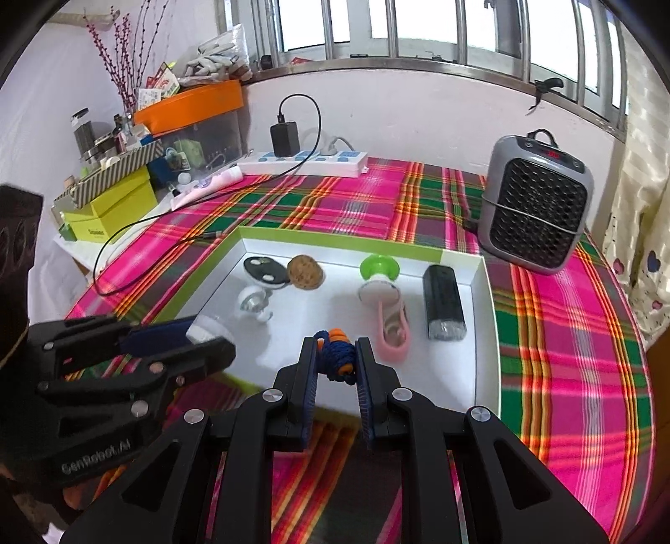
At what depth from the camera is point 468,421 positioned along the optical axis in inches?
2.45

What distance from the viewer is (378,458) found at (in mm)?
125

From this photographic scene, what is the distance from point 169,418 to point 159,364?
0.310 feet

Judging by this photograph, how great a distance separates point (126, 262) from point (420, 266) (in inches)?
15.59

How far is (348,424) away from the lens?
0.134 metres

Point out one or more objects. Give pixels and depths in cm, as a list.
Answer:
- heater [536, 200]: 17.5 cm

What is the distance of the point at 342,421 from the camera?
131 mm

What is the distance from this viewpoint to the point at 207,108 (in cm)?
40.6

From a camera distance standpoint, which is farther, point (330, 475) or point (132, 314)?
point (132, 314)

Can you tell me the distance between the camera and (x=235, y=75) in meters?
0.431

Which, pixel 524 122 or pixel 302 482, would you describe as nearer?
pixel 302 482

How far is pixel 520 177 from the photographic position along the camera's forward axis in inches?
6.81

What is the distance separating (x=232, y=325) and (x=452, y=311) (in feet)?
0.575

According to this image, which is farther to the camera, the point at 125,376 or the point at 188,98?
the point at 188,98

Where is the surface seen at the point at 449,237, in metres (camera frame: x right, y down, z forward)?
(0.134, -0.050, 0.273)

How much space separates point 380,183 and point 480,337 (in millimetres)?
298

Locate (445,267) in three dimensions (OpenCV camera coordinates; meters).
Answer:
(0.096, -0.011, 0.205)

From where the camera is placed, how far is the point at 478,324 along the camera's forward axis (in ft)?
0.576
